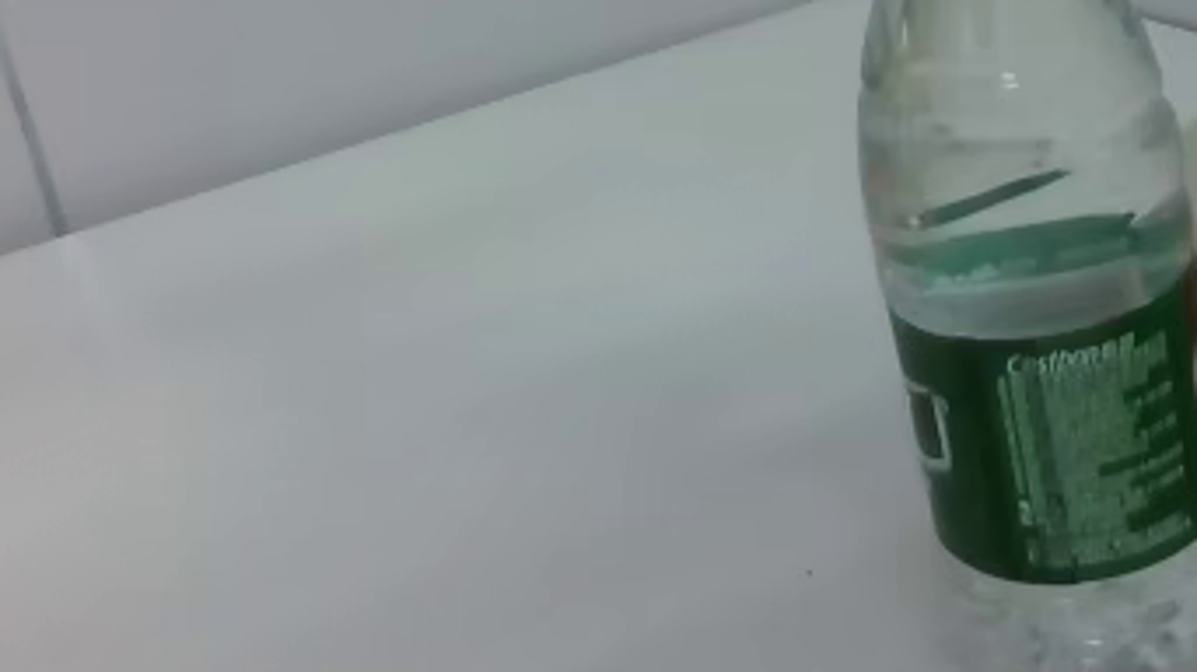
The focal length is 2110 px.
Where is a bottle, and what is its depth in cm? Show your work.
Location: (1016, 127)
Opposite edges: (875, 246), (1187, 203)
Span in the image = sqrt((1187 - 875)^2 + (246 - 203)^2) = 315 px
Physical span: about 6.1 cm
Distance = focal length * physical span / span in the image = 2110 * 6.1 / 315 = 40.9 cm
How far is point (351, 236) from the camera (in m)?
0.78
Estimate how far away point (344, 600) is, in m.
0.53
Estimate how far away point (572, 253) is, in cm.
72.6
